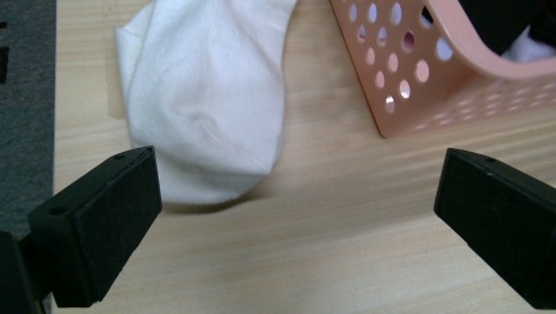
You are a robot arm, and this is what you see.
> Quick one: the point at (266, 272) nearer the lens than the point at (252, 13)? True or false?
true
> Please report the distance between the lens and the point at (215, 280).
13.7 cm
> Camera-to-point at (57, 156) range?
14.6 cm
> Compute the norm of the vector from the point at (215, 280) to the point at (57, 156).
10.4 cm
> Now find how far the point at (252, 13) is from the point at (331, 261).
15.3 cm
